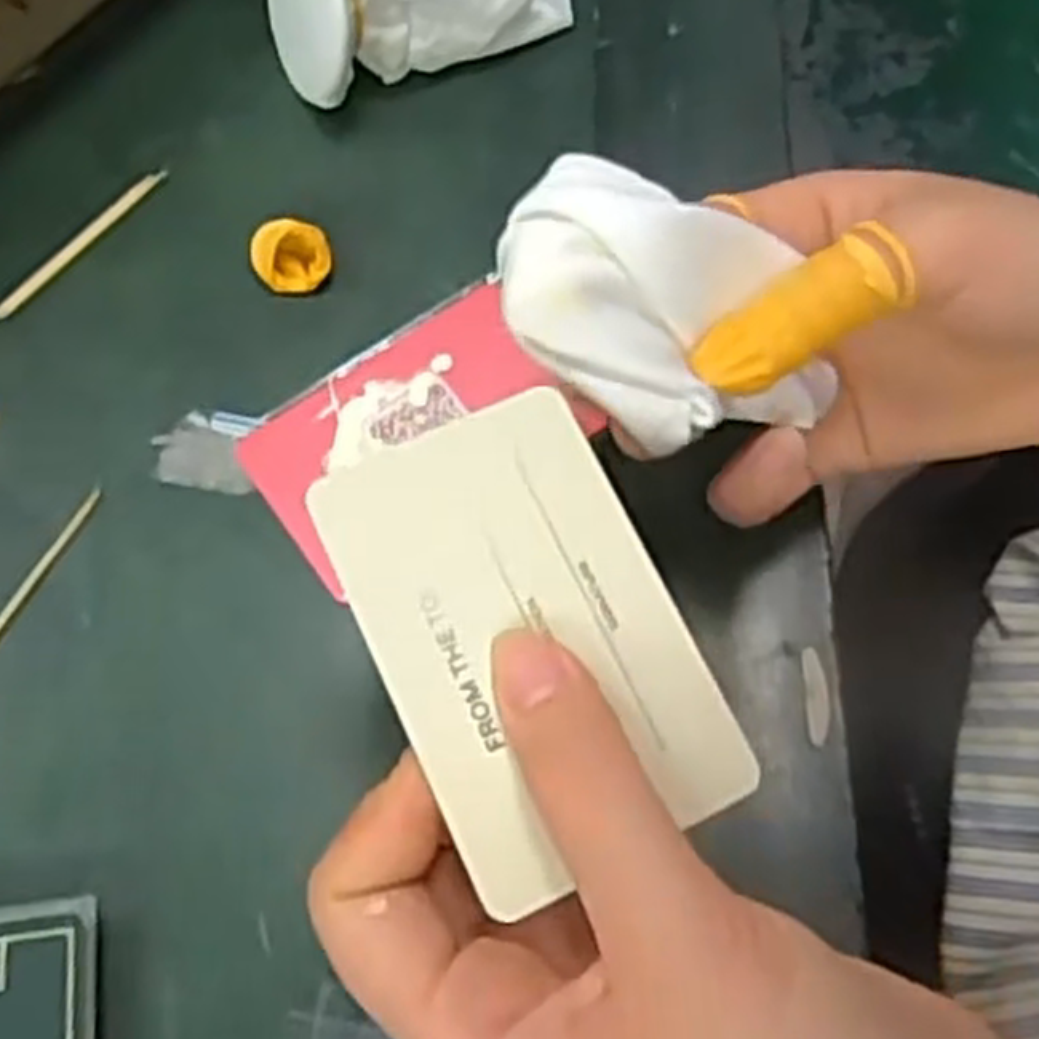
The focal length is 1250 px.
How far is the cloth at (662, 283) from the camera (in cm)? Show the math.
Opposite edges: (496, 257), (803, 257)
Physical span ≈ 6.5 cm
Span in the image = 803 - 496 = 307 px
Distance = focal length × physical span / span in the image = 1250 × 6.5 / 307 = 26.5 cm
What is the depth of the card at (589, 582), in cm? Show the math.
Opposite edges: (358, 460), (573, 893)
Physical span ≈ 8.8 cm
Span in the image = √((573 - 358)² + (893 - 460)²) = 483 px
Distance = focal length × physical span / span in the image = 1250 × 8.8 / 483 = 22.8 cm
